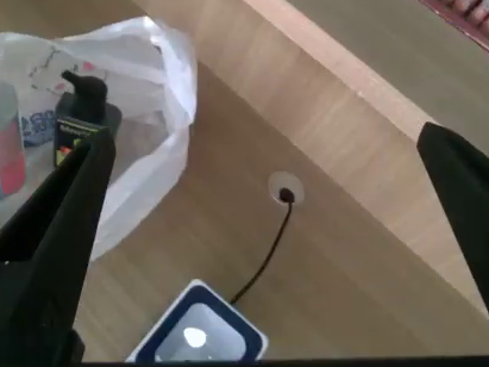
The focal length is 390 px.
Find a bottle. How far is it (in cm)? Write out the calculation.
Position in the image: (86, 116)
Endpoints: (56, 117), (119, 122)
Apparent span = sqrt((119 - 56)^2 + (122 - 117)^2) = 63 px
Actual span: about 6.2 cm
Depth = focal length * actual span / apparent span = 390 * 6.2 / 63 = 38.4 cm
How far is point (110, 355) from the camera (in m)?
0.365
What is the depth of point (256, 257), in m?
0.477
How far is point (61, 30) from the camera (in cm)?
59.3
